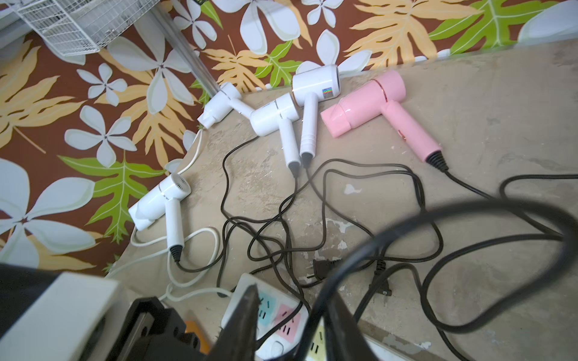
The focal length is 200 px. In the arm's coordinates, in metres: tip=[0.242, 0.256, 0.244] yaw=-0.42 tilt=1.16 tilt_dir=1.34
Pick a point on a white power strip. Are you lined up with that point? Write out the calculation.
White power strip: pixel (278, 303)
Where the gripper would land if lowered straight down: (360, 329)
Error right in the picture ≈ -0.106 m
Error up in the picture ≈ 0.028 m
Picture right, in the arm's axes = (cos(yaw), sin(yaw)) = (cos(-0.42), sin(-0.42)) = (0.913, -0.408)
Picture up, in the arm's axes = (-sin(yaw), cos(yaw)) = (0.408, 0.913)
Move = error right × picture right + error up × picture up = -0.106 × (0.913, -0.408) + 0.028 × (0.408, 0.913) = (-0.085, 0.069) m
New position = tip + move = (0.242, 0.256) + (-0.085, 0.069) = (0.157, 0.325) m
Distance to move = √((-0.085)² + 0.069²) = 0.109 m
Lined up (within 0.02 m)? 0.109 ≥ 0.02, so no
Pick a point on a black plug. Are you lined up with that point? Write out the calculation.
Black plug: pixel (384, 290)
Where the gripper would land if lowered straight down: (360, 329)
Error right in the picture ≈ 0.040 m
Error up in the picture ≈ 0.038 m
Picture right, in the arm's axes = (cos(yaw), sin(yaw)) = (cos(-0.42), sin(-0.42)) = (0.913, -0.408)
Picture up, in the arm's axes = (-sin(yaw), cos(yaw)) = (0.408, 0.913)
Move = error right × picture right + error up × picture up = 0.040 × (0.913, -0.408) + 0.038 × (0.408, 0.913) = (0.052, 0.018) m
New position = tip + move = (0.242, 0.256) + (0.052, 0.018) = (0.294, 0.274) m
Distance to move = √(0.052² + 0.018²) = 0.055 m
Lined up (within 0.02 m)? 0.055 ≥ 0.02, so no
